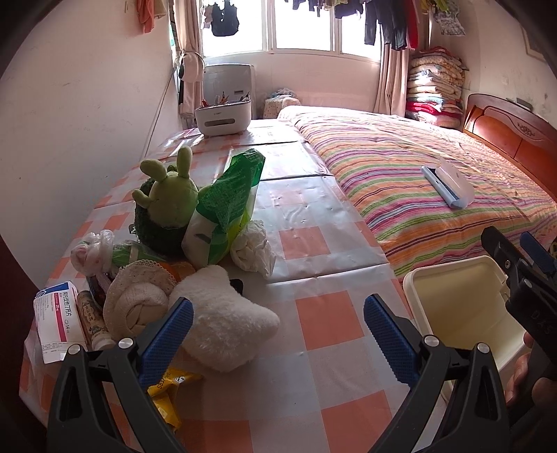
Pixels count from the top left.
does the camera sit more than 0.11 meters from the crumpled white tissue at (252, 249)

yes

The checkered table at (313, 244) vs the surface at (346, 308): how much deeper into the scene is the first? Reply in plain English.

The checkered table at (313, 244) is more remote from the camera than the surface at (346, 308) by 0.072 meters.

the depth at the surface at (122, 276)? Reply in plain English.

Relative to the camera, the surface at (122, 276) sits at a depth of 0.146 meters.

How far off is the surface at (274, 73) from whoever took this picture? Reply in plain English.

The surface at (274, 73) is at a depth of 1.981 meters.

camera to the surface at (150, 128) distance pls
Reply in plain English.

The surface at (150, 128) is at a depth of 0.913 meters.

What's the camera depth reading for the surface at (407, 260)? Reply in plain English.

The surface at (407, 260) has a depth from the camera of 0.280 meters.

depth of the surface at (221, 161)
Reply in plain English.

Relative to the camera, the surface at (221, 161) sits at a depth of 0.502 meters.

How far away from the viewer does the surface at (168, 204) sit? Reply in plain English.

Looking through the camera, the surface at (168, 204) is about 0.209 meters away.

